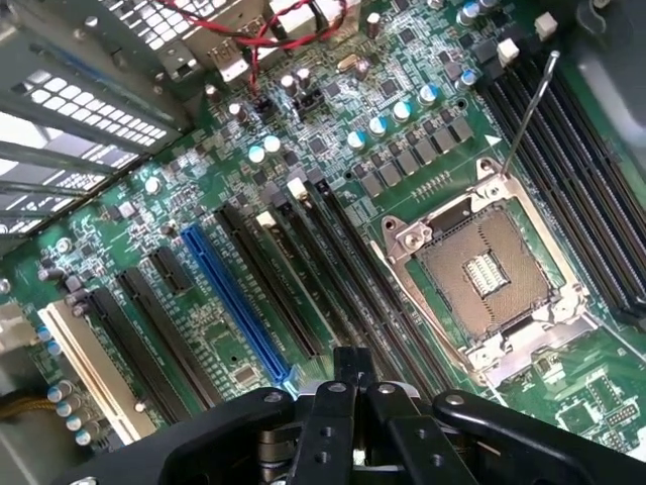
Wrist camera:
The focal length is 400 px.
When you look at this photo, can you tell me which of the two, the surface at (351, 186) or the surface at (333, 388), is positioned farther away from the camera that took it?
It's the surface at (351, 186).
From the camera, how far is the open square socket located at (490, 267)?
Somewhere near 20.2 cm.
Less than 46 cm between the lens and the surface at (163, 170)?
Yes
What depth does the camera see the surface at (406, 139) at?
I'd estimate 20.0 cm.
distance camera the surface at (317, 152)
Close to 20.2 cm.
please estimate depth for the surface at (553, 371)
20.5 cm, roughly.
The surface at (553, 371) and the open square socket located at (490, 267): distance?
Approximately 6.5 cm.
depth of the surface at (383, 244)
Roughly 20.5 cm.
